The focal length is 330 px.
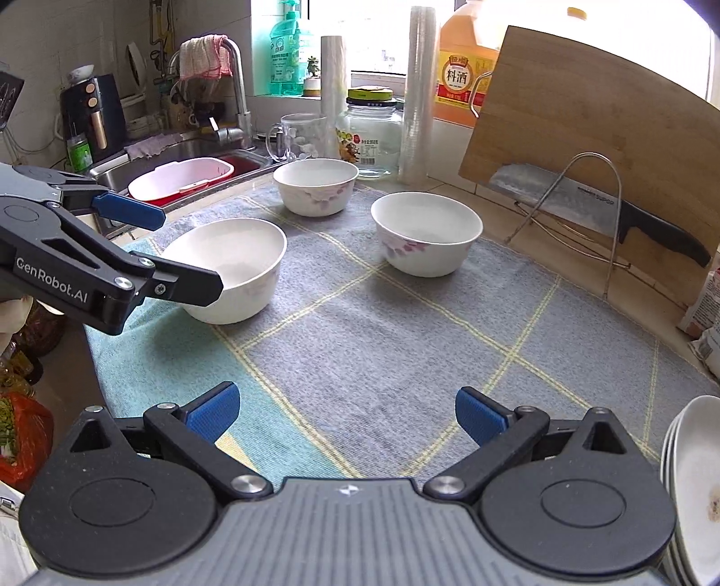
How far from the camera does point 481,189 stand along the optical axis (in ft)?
1.64

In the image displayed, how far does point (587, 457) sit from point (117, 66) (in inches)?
70.26

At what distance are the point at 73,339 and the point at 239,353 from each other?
4.430 feet

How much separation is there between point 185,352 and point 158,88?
4.605 ft

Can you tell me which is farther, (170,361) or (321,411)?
(170,361)

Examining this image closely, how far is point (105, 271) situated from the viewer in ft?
0.33

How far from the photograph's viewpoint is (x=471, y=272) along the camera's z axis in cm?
33.2

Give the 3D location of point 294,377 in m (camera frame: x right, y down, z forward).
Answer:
(-0.046, 0.059, 0.229)

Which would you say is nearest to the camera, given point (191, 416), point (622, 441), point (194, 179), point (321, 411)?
point (622, 441)

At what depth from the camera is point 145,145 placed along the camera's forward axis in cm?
84.4

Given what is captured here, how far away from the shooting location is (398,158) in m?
0.52

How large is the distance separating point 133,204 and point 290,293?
15.9 cm

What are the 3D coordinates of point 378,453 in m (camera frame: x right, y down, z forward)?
(0.012, 0.098, 0.189)

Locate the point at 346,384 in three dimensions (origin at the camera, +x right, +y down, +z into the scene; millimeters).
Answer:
(-9, 64, 229)

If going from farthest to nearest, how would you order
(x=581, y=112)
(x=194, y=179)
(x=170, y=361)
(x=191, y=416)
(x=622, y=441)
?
(x=194, y=179)
(x=581, y=112)
(x=170, y=361)
(x=191, y=416)
(x=622, y=441)

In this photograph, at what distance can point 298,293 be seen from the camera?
0.989 feet

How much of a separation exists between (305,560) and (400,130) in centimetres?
55.6

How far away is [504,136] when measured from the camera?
0.37 meters

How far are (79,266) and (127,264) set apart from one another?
26mm

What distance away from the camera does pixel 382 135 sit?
1.593 feet

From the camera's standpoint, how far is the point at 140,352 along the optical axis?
9.19 inches

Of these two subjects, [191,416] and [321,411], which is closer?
[191,416]

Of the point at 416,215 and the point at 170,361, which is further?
the point at 416,215
